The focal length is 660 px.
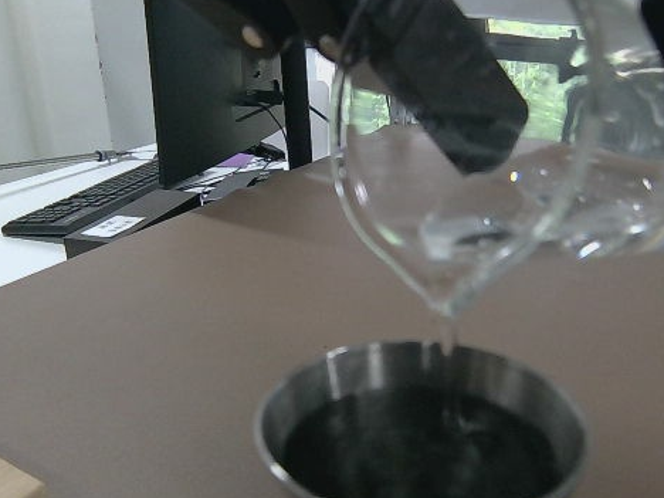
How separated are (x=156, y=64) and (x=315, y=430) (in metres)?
0.754

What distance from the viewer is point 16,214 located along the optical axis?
1193mm

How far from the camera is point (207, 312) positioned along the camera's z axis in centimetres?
60.0

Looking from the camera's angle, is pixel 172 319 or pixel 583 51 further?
pixel 172 319

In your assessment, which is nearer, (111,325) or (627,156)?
(627,156)

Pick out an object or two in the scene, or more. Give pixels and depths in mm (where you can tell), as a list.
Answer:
- steel cup [422,457]: 141 mm
- tilted glass jug [518,202]

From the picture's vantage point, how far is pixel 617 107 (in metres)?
0.146

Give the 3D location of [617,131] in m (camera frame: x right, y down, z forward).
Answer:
(0.066, -0.027, 0.152)

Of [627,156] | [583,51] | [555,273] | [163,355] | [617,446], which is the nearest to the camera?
[583,51]

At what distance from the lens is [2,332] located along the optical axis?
574mm

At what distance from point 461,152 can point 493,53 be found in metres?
0.022

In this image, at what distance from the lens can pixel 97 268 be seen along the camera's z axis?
701mm

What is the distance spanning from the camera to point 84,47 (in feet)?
7.287

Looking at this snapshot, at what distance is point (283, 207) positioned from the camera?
873mm

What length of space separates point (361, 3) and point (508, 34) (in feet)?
0.106

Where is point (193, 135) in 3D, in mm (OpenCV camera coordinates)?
(-189, -156, 909)

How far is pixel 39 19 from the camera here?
2.275 metres

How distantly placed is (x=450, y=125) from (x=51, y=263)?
934 mm
